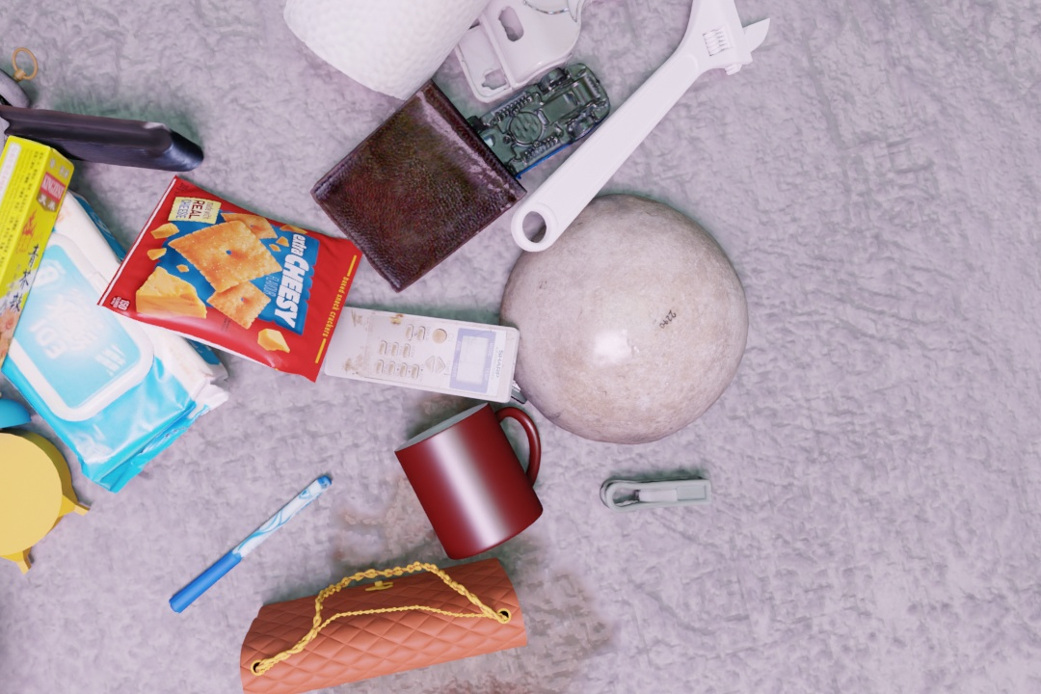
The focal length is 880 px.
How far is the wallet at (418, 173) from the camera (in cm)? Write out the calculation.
Edge pixels: (354, 243), (480, 136)
Physical size ~ 11.3 cm
Size in the image = sqrt((480 - 354)**2 + (243 - 136)**2) = 165 px
Distance from the camera = focal length * physical size / size in the image = 880 * 11.3 / 165 = 60.3 cm
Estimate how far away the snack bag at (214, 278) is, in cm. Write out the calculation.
Edge pixels: (133, 243), (338, 320)
Physical size ~ 14.8 cm
Size in the image = sqrt((338 - 133)**2 + (320 - 243)**2) = 219 px
Distance from the camera = focal length * physical size / size in the image = 880 * 14.8 / 219 = 59.5 cm
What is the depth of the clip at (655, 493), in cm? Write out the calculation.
Edge pixels: (600, 495), (711, 494)
Physical size ~ 7.9 cm
Size in the image = sqrt((711 - 600)**2 + (495 - 494)**2) = 111 px
Distance from the camera = focal length * physical size / size in the image = 880 * 7.9 / 111 = 62.6 cm
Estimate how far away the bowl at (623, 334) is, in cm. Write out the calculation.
Edge pixels: (623, 194), (623, 444)
Physical size ~ 17.0 cm
Size in the image = 444 - 194 = 250 px
Distance from the camera = focal length * physical size / size in the image = 880 * 17.0 / 250 = 59.8 cm
